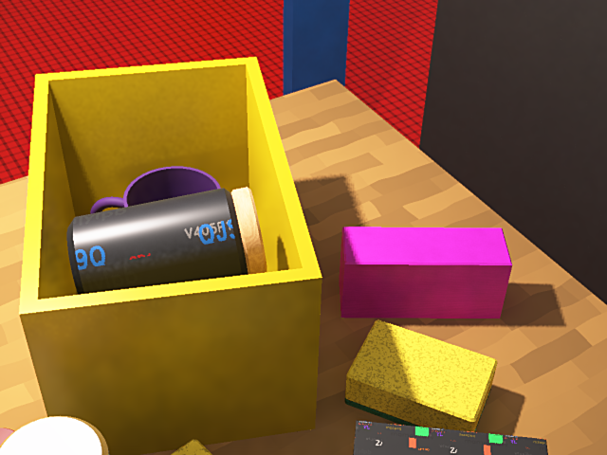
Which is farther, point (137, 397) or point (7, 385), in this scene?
point (7, 385)

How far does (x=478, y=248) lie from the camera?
77.5cm

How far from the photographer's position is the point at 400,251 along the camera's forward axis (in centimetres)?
77.0

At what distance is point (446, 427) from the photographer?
2.271ft

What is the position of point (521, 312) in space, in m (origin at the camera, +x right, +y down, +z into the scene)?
(0.201, 0.078, 0.814)

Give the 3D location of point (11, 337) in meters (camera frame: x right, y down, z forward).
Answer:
(-0.258, 0.098, 0.779)

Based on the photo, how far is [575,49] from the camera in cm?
97.4

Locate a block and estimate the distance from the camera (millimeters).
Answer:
[423, 272], 766 millimeters

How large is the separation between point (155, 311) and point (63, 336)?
2.50 inches

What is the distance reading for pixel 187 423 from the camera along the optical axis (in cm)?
67.5

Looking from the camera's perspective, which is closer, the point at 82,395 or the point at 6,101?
the point at 82,395

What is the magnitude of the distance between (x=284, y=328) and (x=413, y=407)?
140mm

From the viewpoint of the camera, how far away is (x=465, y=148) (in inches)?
47.59

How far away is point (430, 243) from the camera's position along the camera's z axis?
779mm

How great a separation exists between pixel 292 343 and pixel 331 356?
0.452 feet

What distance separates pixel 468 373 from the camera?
0.710 meters

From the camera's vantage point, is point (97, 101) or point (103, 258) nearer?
point (103, 258)

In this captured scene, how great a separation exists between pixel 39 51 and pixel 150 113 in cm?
224.2
